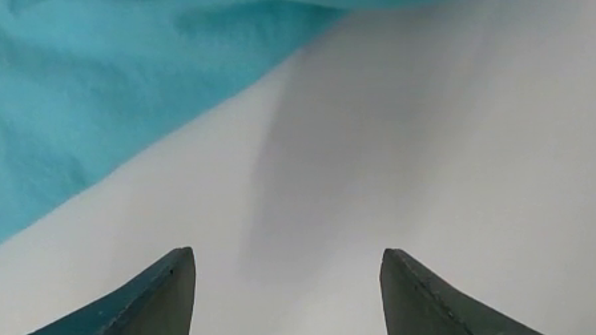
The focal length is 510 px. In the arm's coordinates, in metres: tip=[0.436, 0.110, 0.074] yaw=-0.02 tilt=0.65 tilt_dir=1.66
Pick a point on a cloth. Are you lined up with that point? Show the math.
Cloth: pixel (35, 43)
Where the gripper would land if it went straight down: (305, 232)
Offset right in the picture ≈ -0.095 m
Offset up in the picture ≈ 0.072 m
Picture right, in the arm's axes = (cos(yaw), sin(yaw)) = (cos(-0.02), sin(-0.02)) = (1.000, -0.020)
Picture up, in the arm's axes = (-sin(yaw), cos(yaw)) = (0.020, 1.000)
Move = offset right × picture right + offset up × picture up = -0.095 × (1.000, -0.020) + 0.072 × (0.020, 1.000) = (-0.094, 0.074) m
Target = tip + move = (0.436, 0.110) + (-0.094, 0.074) = (0.342, 0.184) m
Length of the move = √((-0.094)² + 0.074²) = 0.120 m
Lined up (within 0.02 m)? 0.120 ≥ 0.02, so no
